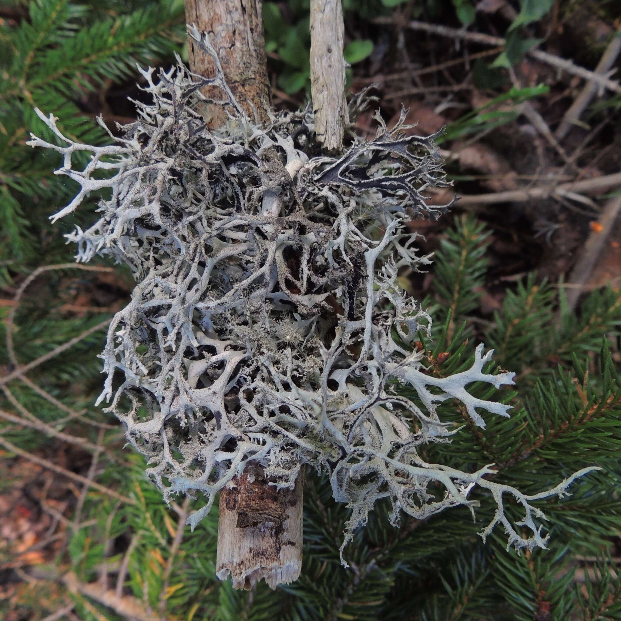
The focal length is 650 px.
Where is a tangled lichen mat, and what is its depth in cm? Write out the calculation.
Pixel: (277, 307)
Endpoints: (142, 72), (516, 546)
Apparent size = sqrt((516 - 142)^2 + (546 - 72)^2) = 604 px
True size ≈ 11.5 cm
Distance from the camera = focal length * true size / apparent size = 650 * 11.5 / 604 = 12.4 cm
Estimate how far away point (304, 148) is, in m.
0.13
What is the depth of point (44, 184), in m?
0.18
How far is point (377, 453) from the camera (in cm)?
11.6
